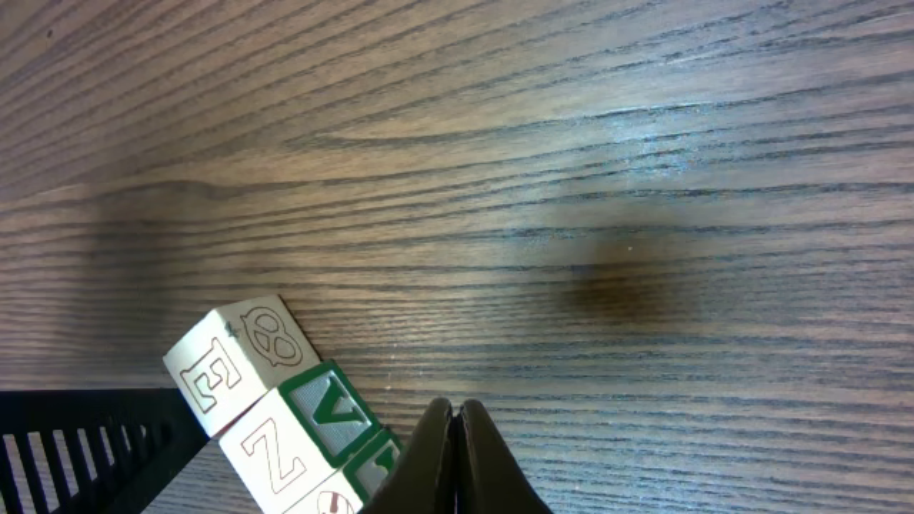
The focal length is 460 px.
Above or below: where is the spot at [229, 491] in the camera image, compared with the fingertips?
below

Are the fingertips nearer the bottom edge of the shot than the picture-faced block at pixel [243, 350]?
yes

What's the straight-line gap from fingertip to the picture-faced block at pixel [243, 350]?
75 millimetres

